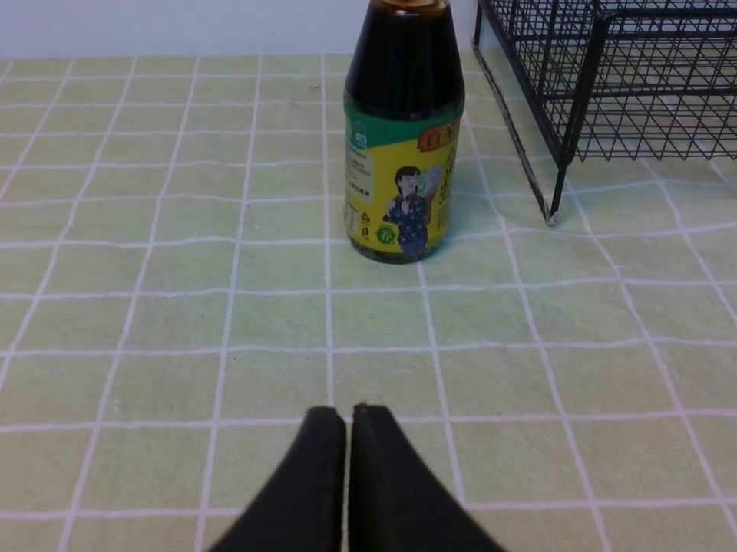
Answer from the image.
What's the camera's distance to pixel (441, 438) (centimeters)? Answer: 28.0 centimeters
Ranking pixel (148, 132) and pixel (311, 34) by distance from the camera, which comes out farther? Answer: Pixel (311, 34)
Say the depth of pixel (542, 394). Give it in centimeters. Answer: 29.8 centimeters
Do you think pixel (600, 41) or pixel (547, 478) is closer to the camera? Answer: Pixel (547, 478)
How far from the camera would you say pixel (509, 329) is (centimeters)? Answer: 32.6 centimeters
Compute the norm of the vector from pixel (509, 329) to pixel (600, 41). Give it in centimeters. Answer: 13.4 centimeters
